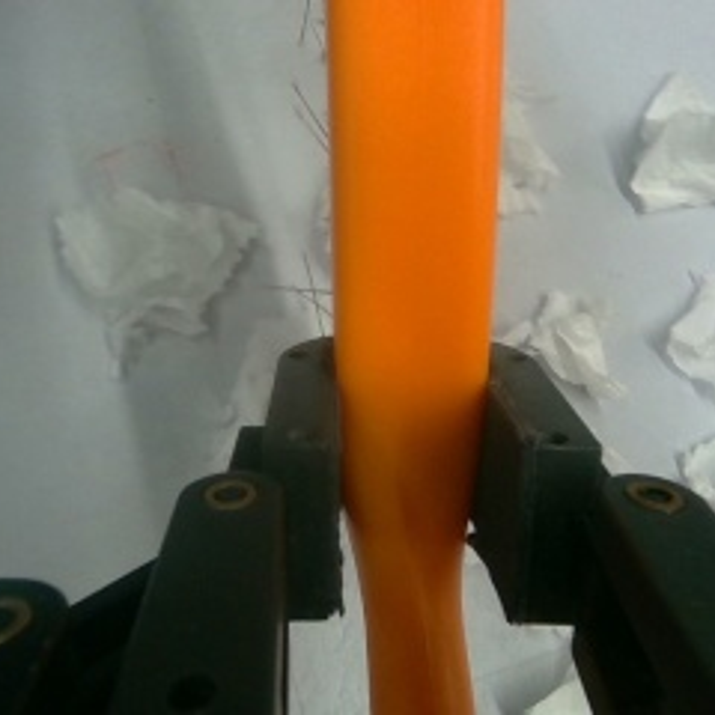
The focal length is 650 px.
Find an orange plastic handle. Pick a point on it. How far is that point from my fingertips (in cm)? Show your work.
Where the fingertips would meet: at (395, 394), depth: about 11.2 cm
Orange plastic handle: at (412, 49), depth: about 7.2 cm
Forward = object depth - fingertip depth = 7.2 - 11.2 = -4.0 cm
Right of the fingertips: about -0.1 cm
Down from the fingertips: about -4.1 cm
Distance = sqrt(forward^2 + right^2 + down^2) = sqrt((-4.0)^2 + (-0.1)^2 + (-4.1)^2) = 5.7 cm
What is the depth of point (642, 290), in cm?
23.7
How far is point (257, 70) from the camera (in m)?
0.237
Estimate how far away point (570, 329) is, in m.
0.223
